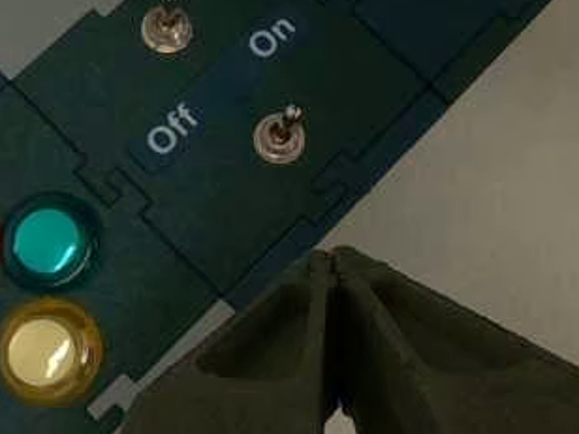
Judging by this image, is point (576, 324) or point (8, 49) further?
point (576, 324)

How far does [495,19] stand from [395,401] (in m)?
0.211

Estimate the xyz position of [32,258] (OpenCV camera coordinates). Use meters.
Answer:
(-0.079, 0.012, 0.251)

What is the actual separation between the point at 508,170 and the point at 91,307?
19.5cm

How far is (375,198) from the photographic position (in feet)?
1.159

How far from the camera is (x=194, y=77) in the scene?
0.884 feet

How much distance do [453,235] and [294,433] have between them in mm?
285

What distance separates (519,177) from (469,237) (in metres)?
0.036

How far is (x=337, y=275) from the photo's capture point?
125 millimetres

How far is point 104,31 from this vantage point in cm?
26.9

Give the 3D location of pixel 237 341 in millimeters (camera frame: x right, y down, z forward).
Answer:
(-6, 15, 100)

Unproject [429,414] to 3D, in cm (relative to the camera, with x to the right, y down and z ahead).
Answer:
(1.4, 2.0, 8.4)

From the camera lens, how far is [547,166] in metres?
0.362

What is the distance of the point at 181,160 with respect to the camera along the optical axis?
26.6cm

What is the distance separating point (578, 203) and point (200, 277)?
0.186m

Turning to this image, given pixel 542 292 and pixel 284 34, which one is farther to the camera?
pixel 542 292

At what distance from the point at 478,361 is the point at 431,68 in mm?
195

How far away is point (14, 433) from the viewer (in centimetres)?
25.3

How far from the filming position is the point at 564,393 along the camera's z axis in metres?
0.086

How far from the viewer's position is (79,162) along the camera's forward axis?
10.39 inches
